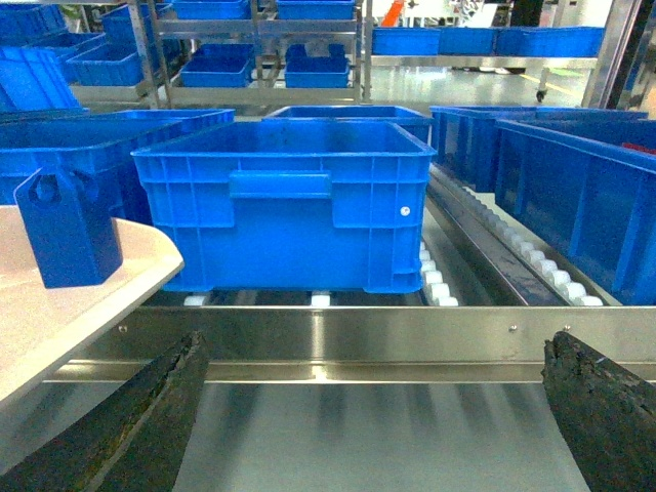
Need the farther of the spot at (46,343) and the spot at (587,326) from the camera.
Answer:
spot at (587,326)
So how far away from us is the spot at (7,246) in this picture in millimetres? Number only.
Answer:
318
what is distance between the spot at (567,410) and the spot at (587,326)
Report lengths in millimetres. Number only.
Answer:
397
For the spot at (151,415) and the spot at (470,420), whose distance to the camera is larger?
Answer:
spot at (470,420)
